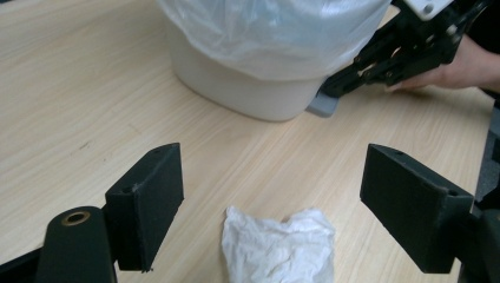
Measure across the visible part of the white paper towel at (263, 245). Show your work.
True size: about 9.8 cm
Edges: (222, 244), (332, 247)
Apparent size = sqrt((332 - 222)^2 + (247 - 244)^2) = 110 px
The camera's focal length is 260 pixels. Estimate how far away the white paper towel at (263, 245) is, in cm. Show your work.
Depth = focal length * true size / apparent size = 260 * 9.8 / 110 = 23.2 cm
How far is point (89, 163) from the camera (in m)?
0.234
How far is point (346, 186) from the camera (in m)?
0.266
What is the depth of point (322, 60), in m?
0.206
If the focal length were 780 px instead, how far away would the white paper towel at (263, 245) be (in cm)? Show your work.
Depth = focal length * true size / apparent size = 780 * 9.8 / 110 = 69.5 cm
